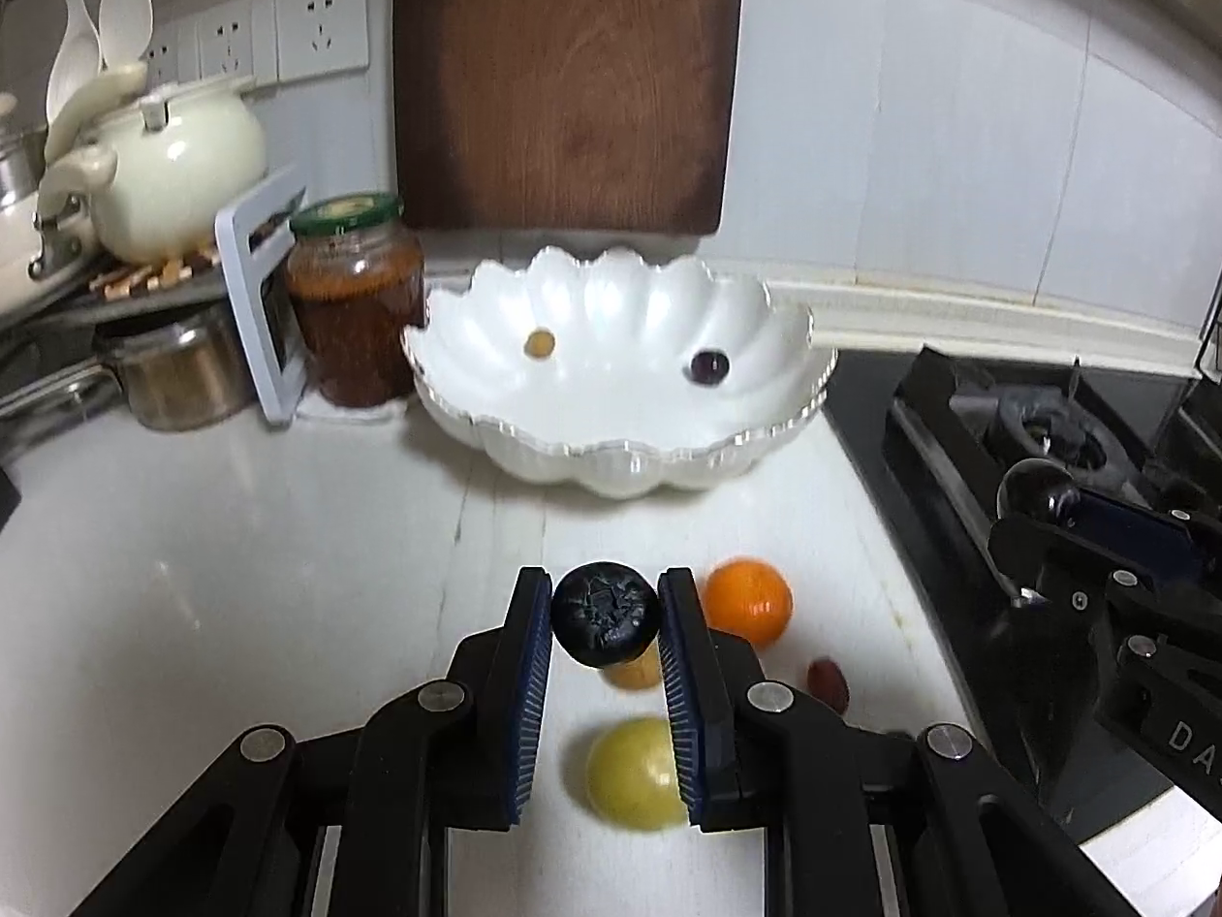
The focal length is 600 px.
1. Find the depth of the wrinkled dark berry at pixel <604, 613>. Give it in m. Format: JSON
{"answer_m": 0.111}
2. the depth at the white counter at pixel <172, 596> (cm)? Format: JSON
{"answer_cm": 27.3}
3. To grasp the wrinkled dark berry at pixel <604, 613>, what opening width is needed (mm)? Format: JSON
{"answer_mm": 22}
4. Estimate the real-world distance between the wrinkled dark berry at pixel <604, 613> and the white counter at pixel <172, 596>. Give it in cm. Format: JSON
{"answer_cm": 30.6}
